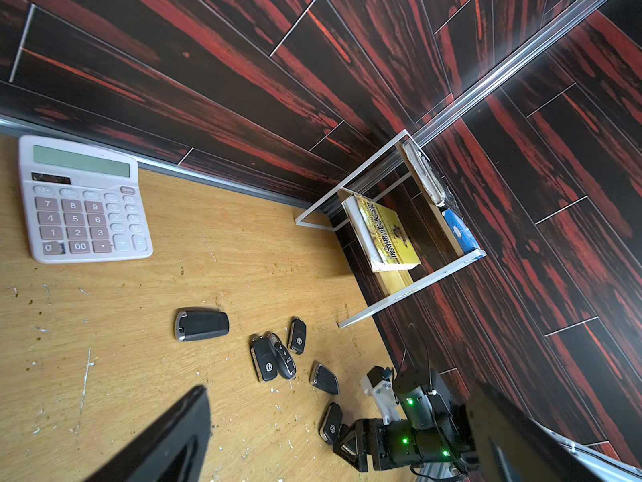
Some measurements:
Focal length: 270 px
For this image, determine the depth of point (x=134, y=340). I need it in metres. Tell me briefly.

The camera is separated from point (x=134, y=340) by 0.348 m.

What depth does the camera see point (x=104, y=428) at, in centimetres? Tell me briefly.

The z-distance from the camera to point (x=104, y=428) is 29.1 cm.

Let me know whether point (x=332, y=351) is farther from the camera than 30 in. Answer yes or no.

no

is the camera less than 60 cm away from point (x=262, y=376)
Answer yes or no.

yes

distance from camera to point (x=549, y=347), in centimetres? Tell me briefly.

Relative to the camera, point (x=549, y=347) sits at a depth of 59.1 cm.

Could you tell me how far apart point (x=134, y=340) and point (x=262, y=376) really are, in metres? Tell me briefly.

Point (x=134, y=340) and point (x=262, y=376) sit about 0.184 m from each other.

